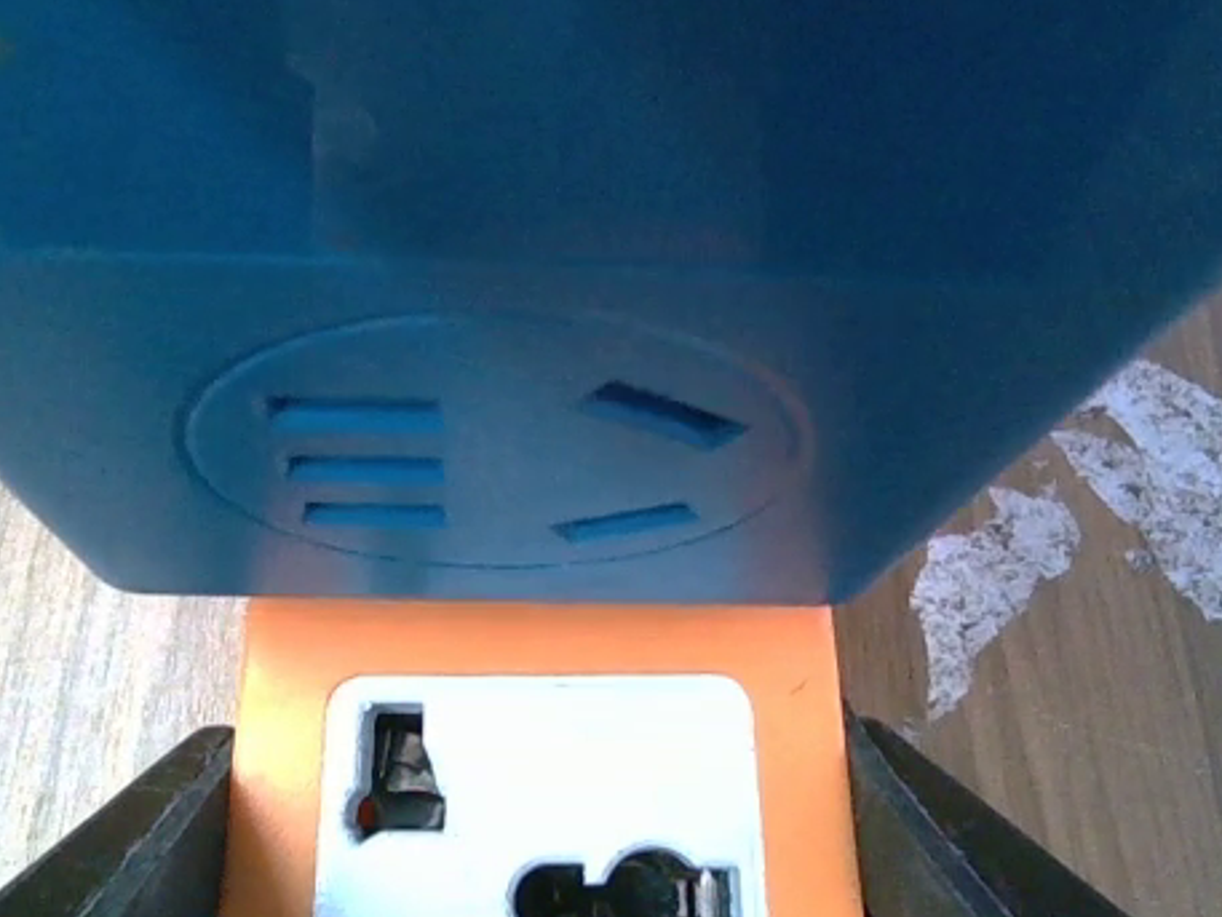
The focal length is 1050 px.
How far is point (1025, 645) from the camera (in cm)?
11.7
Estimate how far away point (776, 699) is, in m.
0.083
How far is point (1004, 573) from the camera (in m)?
0.121
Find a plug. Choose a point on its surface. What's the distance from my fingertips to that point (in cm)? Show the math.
Where the fingertips would meet: pixel (539, 786), depth ~ 9.6 cm
Plug: pixel (530, 757), depth ~ 8.1 cm
Forward = object depth - fingertip depth = 8.1 - 9.6 = -1.5 cm
Right of the fingertips ~ -0.1 cm
Down from the fingertips ~ -0.7 cm
Straight-line distance = sqrt(forward**2 + right**2 + down**2) = sqrt((-1.5)**2 + (-0.1)**2 + (-0.7)**2) = 1.7 cm
